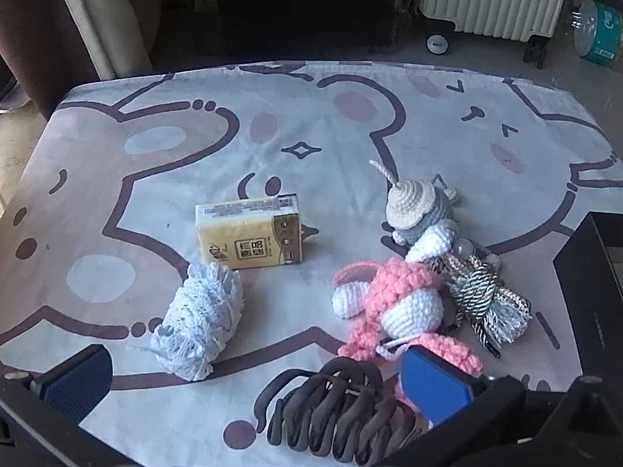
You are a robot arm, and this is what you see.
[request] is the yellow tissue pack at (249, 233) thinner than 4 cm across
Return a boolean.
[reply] False
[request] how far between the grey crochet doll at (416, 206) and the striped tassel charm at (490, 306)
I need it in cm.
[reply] Around 9.2 cm
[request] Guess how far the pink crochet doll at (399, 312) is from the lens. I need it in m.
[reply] Around 0.266 m
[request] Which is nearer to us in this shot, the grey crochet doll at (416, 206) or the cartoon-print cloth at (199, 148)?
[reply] The grey crochet doll
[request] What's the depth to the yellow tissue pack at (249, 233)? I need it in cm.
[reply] Around 30.8 cm
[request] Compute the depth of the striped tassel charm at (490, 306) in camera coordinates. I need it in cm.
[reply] Around 26.9 cm
